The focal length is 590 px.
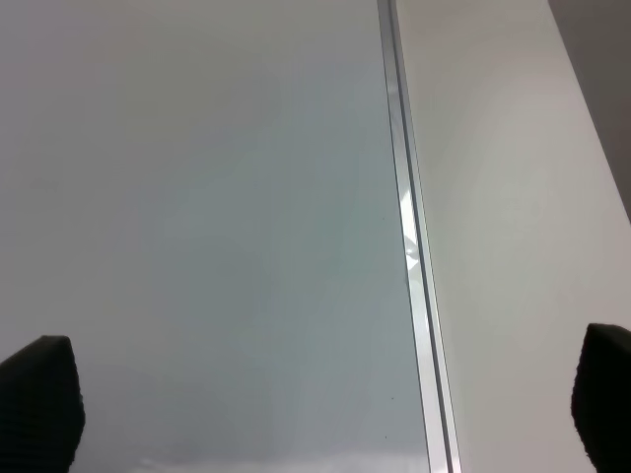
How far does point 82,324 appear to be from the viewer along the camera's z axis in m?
0.425

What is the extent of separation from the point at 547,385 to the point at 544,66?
362 millimetres

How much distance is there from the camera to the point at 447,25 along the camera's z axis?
0.666 metres

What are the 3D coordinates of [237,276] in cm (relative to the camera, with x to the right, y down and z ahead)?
(-5.8, 2.7, 45.3)

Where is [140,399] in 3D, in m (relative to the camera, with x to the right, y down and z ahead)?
(-0.113, 0.105, 0.393)

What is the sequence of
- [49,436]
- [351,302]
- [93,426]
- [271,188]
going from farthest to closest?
[271,188] → [351,302] → [93,426] → [49,436]

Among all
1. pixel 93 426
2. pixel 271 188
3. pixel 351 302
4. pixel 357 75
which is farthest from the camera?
pixel 357 75

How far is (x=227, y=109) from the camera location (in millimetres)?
560

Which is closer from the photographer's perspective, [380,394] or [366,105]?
[380,394]

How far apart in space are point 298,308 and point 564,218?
236 mm

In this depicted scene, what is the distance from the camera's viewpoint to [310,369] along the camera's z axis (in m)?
0.407

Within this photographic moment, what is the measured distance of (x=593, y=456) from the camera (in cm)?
11.6

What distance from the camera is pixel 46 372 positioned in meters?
0.104

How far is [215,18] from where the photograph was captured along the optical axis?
2.118 feet

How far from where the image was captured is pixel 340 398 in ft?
1.294

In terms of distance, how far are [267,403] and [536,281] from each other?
0.223 metres

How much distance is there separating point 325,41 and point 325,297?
0.311 meters

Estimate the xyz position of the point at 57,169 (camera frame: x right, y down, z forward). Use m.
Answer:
(-0.216, -0.059, 0.506)

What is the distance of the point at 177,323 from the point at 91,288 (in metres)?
0.073

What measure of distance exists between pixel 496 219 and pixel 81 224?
1.103 ft

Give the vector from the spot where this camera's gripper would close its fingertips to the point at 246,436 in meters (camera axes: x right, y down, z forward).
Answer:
(-0.047, 0.094, 0.259)

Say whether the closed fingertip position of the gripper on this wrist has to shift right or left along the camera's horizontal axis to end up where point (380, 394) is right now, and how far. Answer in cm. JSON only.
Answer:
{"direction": "right", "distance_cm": 4.0}

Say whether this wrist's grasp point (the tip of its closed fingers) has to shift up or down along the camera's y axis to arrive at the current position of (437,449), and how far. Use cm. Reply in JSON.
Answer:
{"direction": "down", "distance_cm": 10.1}

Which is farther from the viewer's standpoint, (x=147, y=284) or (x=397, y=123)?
(x=397, y=123)

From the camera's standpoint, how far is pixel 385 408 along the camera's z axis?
390 mm

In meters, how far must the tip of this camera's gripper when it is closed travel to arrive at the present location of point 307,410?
0.281
